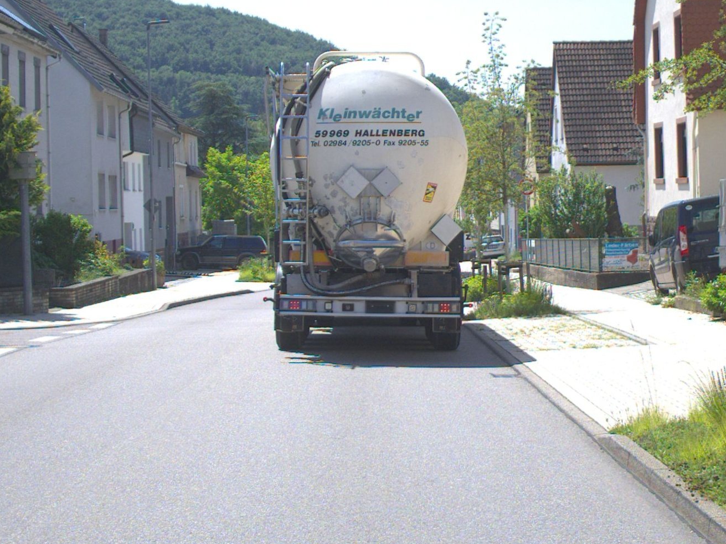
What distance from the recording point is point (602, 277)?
1951 inches

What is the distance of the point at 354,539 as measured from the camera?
32.0 feet

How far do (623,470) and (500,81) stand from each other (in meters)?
24.7

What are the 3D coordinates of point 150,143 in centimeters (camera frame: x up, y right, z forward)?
(512, -848, 7584)

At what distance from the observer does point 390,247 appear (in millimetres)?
22848

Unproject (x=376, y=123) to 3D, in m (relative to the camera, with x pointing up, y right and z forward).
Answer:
(1.81, 0.17, 23.22)

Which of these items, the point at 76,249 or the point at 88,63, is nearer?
the point at 76,249

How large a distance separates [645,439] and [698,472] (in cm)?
259

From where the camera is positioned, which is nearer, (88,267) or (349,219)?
(349,219)

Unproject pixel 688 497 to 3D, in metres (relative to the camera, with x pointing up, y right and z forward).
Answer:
(-1.28, 1.86, 10.82)

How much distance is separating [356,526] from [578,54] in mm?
70251

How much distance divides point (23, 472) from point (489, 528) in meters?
3.92

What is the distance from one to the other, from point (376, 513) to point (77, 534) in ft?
5.76

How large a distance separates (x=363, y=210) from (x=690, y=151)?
29.5 meters

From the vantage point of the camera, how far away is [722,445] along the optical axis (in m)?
11.6

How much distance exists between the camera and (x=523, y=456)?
13551 mm

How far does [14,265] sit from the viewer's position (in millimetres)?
37978

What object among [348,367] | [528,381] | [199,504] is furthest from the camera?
[348,367]

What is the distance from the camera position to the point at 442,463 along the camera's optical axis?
1318 centimetres

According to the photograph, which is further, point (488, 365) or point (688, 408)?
point (488, 365)

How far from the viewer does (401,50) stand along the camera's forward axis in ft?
78.3

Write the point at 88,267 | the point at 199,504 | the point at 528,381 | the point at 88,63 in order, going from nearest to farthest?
1. the point at 199,504
2. the point at 528,381
3. the point at 88,267
4. the point at 88,63

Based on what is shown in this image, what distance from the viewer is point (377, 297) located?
23.2m
